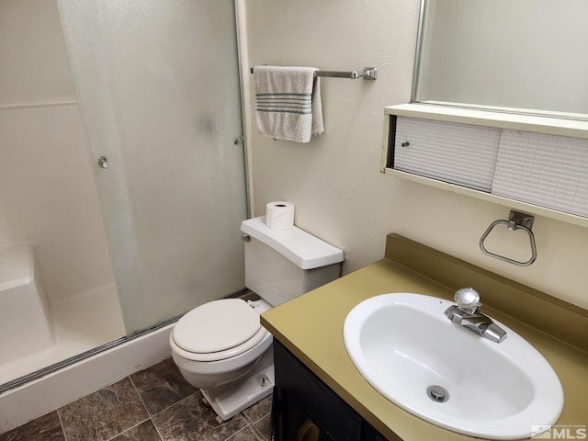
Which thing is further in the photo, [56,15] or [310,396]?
[56,15]

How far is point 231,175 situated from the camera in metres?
1.99

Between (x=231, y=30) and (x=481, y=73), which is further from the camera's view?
(x=231, y=30)

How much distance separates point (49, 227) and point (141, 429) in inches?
51.0

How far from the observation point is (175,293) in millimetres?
1997

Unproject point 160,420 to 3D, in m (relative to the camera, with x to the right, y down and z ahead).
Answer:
(-0.58, 0.87, 1.66)

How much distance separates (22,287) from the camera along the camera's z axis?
1792 millimetres

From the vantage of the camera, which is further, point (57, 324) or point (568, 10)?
point (57, 324)

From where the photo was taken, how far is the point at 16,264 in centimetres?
194

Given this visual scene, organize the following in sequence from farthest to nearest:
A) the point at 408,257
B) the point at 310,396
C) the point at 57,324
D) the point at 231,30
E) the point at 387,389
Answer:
the point at 57,324 > the point at 231,30 > the point at 408,257 > the point at 310,396 > the point at 387,389

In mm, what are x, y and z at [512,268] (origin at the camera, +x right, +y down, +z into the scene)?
(611, 135, 1066)

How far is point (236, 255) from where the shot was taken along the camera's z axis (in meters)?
2.17

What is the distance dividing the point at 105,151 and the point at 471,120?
4.48 feet

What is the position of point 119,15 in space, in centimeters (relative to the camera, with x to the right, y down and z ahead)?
(-66, -78, 145)

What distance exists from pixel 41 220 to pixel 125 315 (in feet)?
2.78

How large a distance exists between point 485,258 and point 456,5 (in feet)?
2.35

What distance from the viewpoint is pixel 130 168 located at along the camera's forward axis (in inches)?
65.0

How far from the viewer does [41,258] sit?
223cm

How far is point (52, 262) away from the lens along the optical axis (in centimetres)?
227

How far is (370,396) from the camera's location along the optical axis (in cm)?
83

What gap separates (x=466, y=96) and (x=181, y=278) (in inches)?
61.4

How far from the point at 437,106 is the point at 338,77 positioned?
1.28 feet

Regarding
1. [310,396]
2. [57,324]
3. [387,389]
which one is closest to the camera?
[387,389]
